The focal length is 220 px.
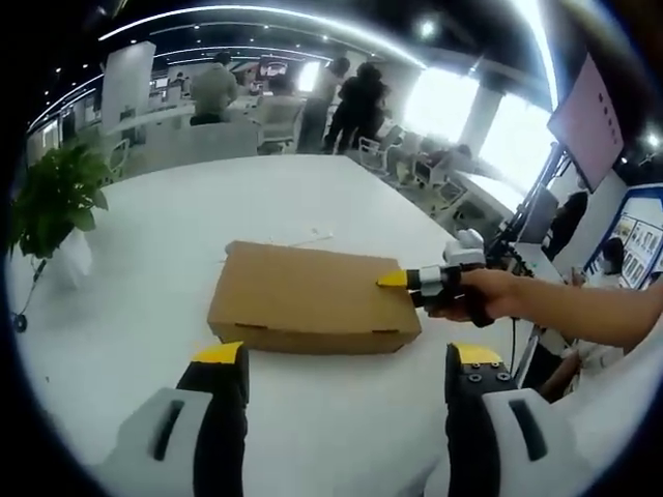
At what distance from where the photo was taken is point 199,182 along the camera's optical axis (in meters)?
0.61

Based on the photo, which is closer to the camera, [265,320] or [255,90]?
[265,320]

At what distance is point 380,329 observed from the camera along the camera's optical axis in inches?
11.10

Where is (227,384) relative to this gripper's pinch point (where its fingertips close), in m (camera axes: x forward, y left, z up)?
(-0.058, 0.043, -0.003)

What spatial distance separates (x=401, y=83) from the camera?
12.759 feet

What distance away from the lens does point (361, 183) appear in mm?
873

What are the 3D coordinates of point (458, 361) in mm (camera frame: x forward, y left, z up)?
(84, -55, -52)

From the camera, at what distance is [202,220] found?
0.48 meters

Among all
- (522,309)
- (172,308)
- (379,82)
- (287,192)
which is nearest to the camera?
(522,309)

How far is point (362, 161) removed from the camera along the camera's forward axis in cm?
297.5

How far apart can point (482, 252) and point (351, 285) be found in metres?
0.23

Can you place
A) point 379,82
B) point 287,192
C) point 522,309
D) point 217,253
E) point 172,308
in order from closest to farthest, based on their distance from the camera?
1. point 522,309
2. point 172,308
3. point 217,253
4. point 287,192
5. point 379,82

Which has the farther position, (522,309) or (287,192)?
(287,192)

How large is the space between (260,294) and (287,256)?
87 millimetres

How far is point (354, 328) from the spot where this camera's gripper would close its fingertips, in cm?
16.0

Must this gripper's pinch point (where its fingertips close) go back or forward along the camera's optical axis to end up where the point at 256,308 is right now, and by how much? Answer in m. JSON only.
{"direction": "forward", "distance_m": 0.136}

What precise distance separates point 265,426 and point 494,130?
5065 mm

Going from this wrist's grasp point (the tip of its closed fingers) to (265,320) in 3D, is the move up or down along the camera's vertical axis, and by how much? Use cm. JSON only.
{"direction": "down", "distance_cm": 3.5}

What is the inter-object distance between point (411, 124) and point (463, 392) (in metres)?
5.12

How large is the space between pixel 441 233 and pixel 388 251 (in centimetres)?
29.7

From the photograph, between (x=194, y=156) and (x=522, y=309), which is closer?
(x=522, y=309)

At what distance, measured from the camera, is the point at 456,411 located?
5.8 centimetres

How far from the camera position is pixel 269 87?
1.79m

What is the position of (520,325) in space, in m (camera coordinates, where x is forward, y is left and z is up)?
(0.473, -0.543, -0.226)

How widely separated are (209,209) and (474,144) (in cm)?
482.2

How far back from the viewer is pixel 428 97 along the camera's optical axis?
147.29 inches

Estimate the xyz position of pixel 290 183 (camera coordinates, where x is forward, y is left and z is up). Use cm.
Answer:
(72.7, 18.2, 23.8)
